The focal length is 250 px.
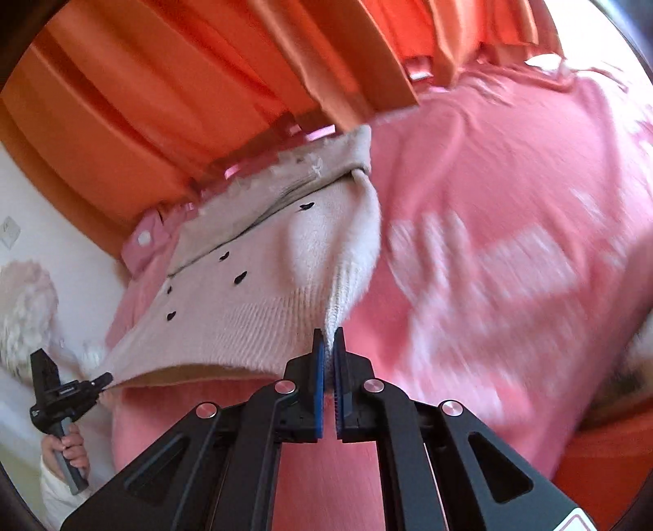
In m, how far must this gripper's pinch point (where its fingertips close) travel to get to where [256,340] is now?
0.058

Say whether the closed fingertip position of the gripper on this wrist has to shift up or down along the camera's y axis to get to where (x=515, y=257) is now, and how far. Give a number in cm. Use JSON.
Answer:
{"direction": "up", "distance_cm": 4.9}

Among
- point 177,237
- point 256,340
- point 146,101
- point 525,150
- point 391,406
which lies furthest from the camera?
point 177,237

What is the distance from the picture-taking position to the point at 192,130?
0.535 m

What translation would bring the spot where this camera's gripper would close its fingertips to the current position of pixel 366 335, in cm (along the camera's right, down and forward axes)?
(3.3, 1.8, 7.9)

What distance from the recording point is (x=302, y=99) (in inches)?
20.32

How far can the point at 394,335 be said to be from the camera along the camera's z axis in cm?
19.7

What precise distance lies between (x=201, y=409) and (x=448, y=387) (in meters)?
0.159

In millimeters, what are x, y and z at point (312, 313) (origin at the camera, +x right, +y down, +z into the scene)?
(-8, 25, 148)

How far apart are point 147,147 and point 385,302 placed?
71.6 cm

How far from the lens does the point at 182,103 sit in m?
0.463

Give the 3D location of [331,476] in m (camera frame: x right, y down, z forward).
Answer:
(0.004, 0.150, 0.141)

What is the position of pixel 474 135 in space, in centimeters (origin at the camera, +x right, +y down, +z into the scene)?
(23.3, -21.5, 30.5)

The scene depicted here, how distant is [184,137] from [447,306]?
0.721m

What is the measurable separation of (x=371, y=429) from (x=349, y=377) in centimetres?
2.3

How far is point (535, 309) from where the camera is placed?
14.8 cm

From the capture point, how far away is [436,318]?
0.621ft

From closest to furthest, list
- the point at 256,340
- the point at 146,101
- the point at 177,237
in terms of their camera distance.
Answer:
the point at 256,340 → the point at 146,101 → the point at 177,237

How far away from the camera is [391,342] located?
7.63 inches

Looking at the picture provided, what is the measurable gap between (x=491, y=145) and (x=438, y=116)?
0.489ft

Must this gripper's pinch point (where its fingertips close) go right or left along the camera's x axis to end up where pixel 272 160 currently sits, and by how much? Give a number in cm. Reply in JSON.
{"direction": "left", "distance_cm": 13.6}

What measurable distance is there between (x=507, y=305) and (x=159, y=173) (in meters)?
0.805

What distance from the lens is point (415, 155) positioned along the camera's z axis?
0.336 meters

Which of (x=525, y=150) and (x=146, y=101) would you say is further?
(x=146, y=101)

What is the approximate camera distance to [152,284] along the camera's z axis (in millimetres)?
541

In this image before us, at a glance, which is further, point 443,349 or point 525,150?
point 525,150

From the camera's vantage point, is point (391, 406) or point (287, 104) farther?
point (287, 104)
